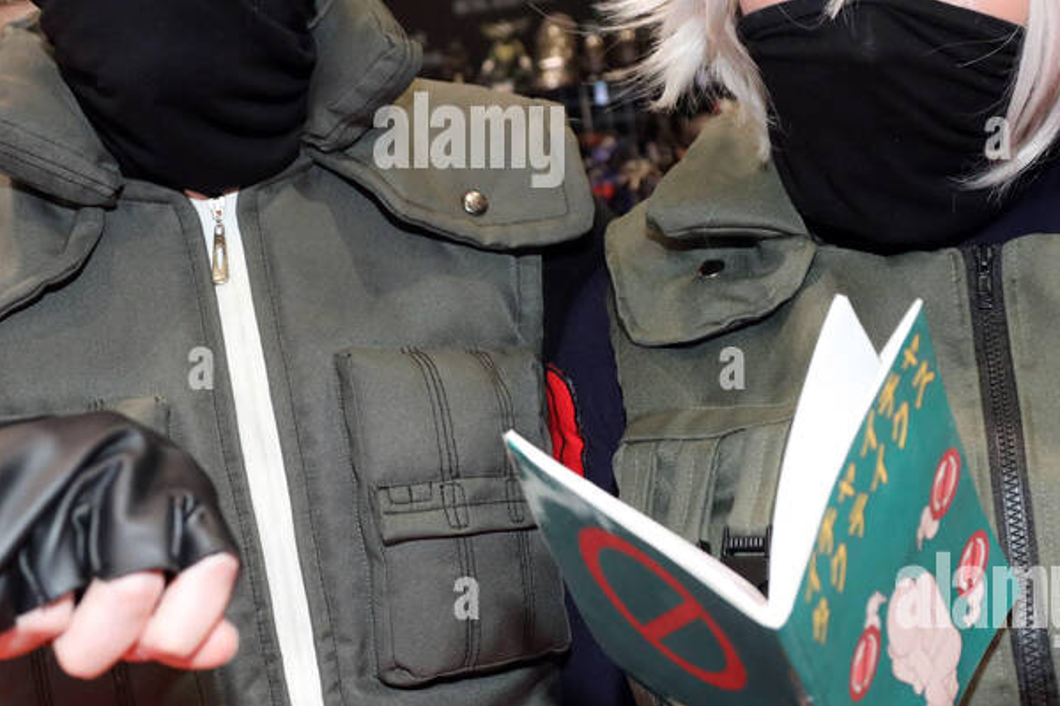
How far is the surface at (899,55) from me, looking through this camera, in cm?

approximately 81.4 cm

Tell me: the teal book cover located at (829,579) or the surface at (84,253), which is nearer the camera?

the teal book cover located at (829,579)

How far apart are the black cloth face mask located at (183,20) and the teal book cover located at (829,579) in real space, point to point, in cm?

approximately 41.6 cm

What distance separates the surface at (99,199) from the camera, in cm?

approximately 86.5 cm

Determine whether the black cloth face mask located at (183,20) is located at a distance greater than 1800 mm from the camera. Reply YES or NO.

NO

